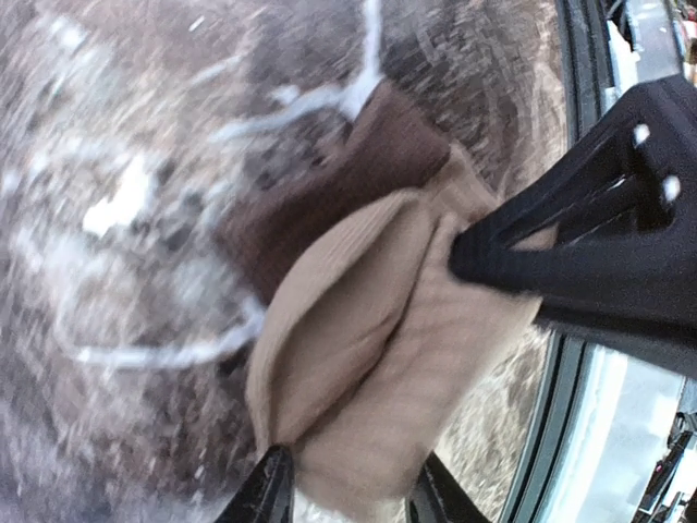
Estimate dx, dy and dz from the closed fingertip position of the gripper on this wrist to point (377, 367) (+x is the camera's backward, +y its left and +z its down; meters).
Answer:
(-0.004, -0.008, -0.025)

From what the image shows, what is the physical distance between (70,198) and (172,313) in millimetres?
36

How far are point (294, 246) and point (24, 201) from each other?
0.221 feet

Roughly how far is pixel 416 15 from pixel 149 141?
9.4 centimetres

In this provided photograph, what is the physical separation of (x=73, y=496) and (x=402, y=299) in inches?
4.16

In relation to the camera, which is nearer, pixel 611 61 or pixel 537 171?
pixel 537 171

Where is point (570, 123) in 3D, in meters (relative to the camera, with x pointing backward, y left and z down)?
(-0.153, -0.115, -0.069)

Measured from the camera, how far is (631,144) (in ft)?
0.228

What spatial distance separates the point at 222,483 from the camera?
3.48 inches

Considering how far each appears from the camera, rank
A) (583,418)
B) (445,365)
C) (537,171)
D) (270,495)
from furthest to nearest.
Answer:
(583,418) → (537,171) → (445,365) → (270,495)

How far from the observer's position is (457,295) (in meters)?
0.094

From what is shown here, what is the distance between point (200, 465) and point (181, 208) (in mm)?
67

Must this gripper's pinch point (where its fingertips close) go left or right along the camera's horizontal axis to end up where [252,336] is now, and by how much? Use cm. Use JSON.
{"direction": "left", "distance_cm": 2.4}

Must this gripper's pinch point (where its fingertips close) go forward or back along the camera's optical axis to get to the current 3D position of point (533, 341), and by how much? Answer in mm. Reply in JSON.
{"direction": "forward", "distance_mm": 57}

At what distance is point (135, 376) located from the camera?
7.7 cm

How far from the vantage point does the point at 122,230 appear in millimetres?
74

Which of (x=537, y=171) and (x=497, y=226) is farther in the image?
(x=537, y=171)

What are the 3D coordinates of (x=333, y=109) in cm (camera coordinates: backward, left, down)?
(-9.5, 0.2, -4.1)

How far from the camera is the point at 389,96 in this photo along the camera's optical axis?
102 mm

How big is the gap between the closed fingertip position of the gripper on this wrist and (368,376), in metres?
0.023

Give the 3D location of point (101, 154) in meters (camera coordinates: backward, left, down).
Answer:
(-0.070, 0.053, -0.024)

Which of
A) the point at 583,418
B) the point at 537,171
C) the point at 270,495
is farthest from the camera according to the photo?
the point at 583,418

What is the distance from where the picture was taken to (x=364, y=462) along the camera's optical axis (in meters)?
0.081

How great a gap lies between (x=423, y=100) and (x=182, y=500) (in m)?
0.139

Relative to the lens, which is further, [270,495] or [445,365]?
[445,365]

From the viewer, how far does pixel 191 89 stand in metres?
0.078

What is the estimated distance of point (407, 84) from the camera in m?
0.106
